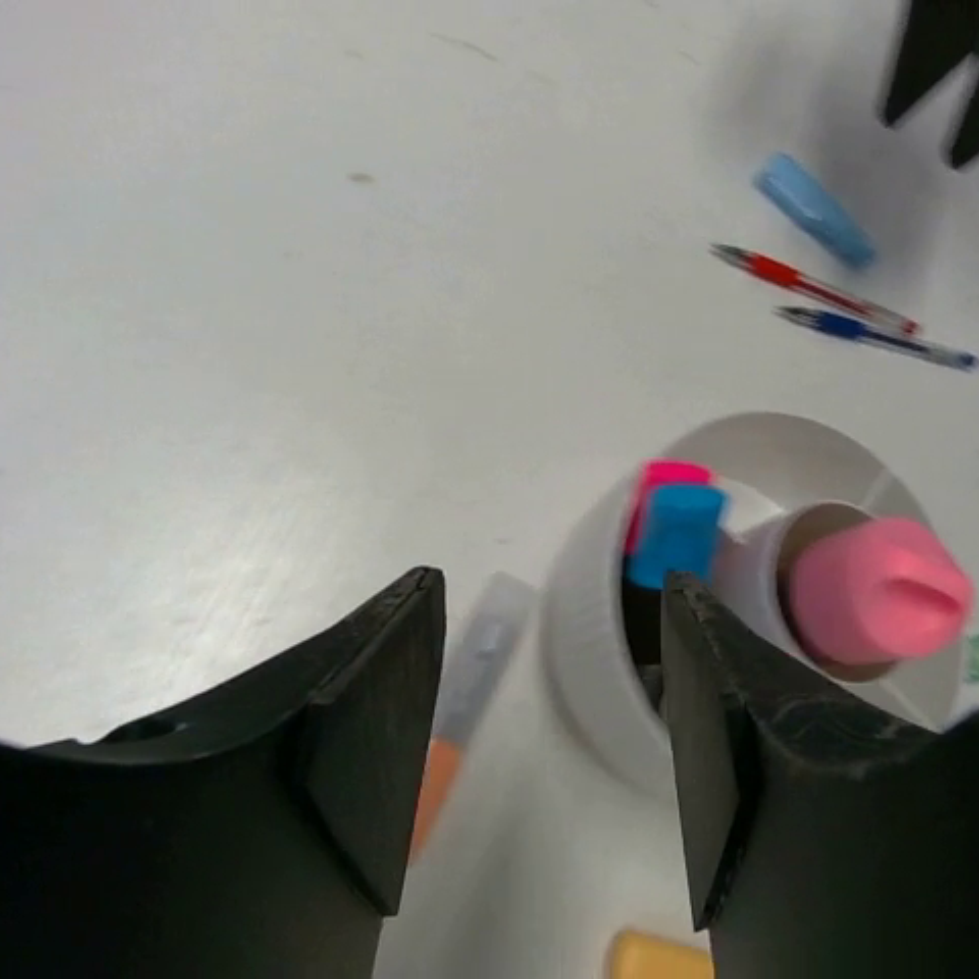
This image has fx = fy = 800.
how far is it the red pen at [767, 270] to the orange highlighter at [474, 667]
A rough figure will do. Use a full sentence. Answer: The actual distance between the red pen at [767, 270] and the orange highlighter at [474, 667] is close to 11 inches.
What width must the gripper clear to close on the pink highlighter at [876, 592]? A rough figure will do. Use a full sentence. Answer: From the image, the width of the pink highlighter at [876, 592] is estimated at 2 inches.
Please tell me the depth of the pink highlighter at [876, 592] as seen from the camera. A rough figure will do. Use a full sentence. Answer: The scene depth at the pink highlighter at [876, 592] is 9 inches.
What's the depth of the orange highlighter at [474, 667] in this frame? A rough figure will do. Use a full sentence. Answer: From where the picture was taken, the orange highlighter at [474, 667] is about 13 inches away.
